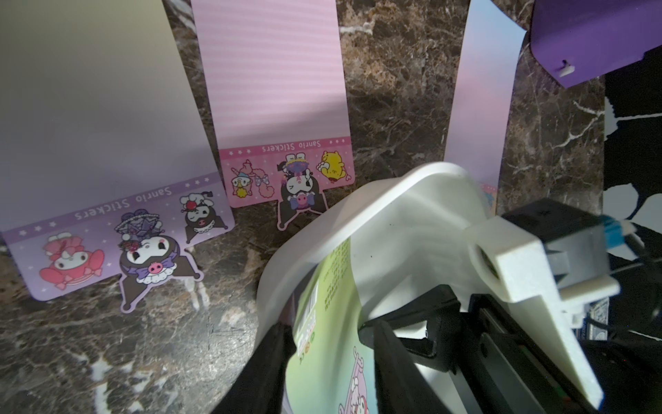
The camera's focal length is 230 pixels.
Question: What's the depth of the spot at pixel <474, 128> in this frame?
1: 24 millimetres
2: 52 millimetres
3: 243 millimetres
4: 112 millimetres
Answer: 3

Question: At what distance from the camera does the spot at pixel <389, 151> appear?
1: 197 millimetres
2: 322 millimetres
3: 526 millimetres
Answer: 1

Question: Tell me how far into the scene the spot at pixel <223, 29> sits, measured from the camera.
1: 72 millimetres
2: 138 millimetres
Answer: 2

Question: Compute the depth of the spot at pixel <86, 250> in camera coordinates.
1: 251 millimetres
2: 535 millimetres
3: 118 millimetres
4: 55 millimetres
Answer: 3

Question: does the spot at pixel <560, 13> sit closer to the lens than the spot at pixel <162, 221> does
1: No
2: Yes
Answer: 1

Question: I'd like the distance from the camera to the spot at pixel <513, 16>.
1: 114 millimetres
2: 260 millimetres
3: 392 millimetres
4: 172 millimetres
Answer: 2

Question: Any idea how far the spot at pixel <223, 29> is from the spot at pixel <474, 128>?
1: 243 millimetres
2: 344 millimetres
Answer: 1

